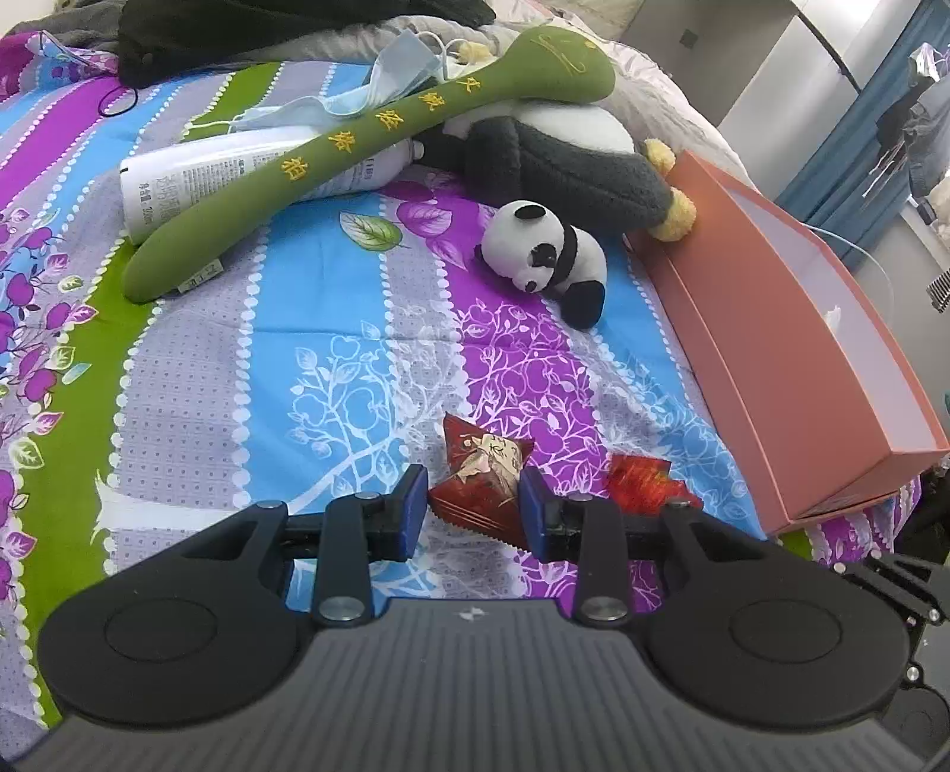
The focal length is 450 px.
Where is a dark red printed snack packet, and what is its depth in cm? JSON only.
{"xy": [476, 499], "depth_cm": 14.5}
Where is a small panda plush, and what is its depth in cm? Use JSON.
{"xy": [526, 245], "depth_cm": 27.9}
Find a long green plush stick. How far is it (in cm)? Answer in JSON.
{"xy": [549, 63], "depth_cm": 31.0}
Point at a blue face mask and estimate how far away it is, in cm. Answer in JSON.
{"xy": [407, 60], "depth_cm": 25.5}
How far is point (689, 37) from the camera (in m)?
1.53
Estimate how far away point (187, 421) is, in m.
0.17
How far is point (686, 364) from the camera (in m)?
0.34
